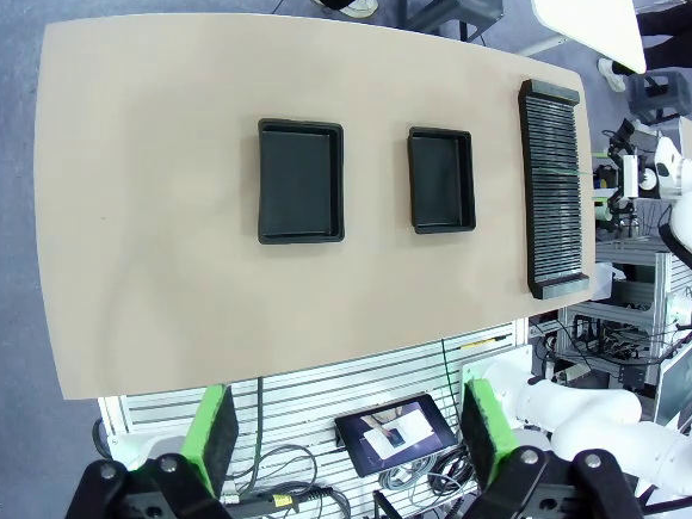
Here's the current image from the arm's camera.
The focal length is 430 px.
The estimated distance from the surface at (x=637, y=347) to the surface at (x=19, y=340) is 121.7 inches.
The scene depth at the surface at (x=637, y=347) is 84.6 inches.
Looking through the camera, the surface at (x=377, y=221) is about 29.1 inches away.
The Euclidean distance from the surface at (x=115, y=276) to the surface at (x=129, y=343) measures 4.1 inches.
The range from the camera to the surface at (x=115, y=276) is 22.7 inches.
Straight-line distance, the surface at (x=168, y=442) to the surface at (x=13, y=377): 39.1 inches.
Between the surface at (x=168, y=442) and the surface at (x=129, y=343), the object deeper in the scene is the surface at (x=168, y=442).
The estimated depth of the surface at (x=13, y=377) from the camera is 47.0 inches.
